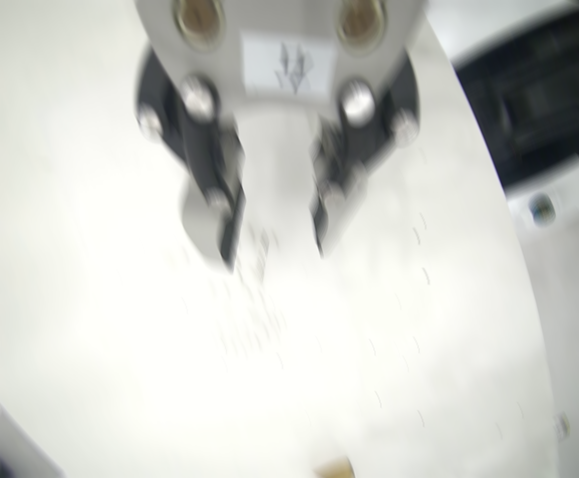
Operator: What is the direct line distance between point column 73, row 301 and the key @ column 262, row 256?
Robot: Best guess: 172 mm.
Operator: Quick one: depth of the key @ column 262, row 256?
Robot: 168 mm.
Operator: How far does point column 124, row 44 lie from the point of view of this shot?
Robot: Somewhere near 139 mm.
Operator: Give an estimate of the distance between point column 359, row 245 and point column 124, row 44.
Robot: Somewhere around 226 mm.
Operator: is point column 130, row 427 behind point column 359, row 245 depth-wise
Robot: yes
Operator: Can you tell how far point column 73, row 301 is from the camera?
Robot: Roughly 182 mm.
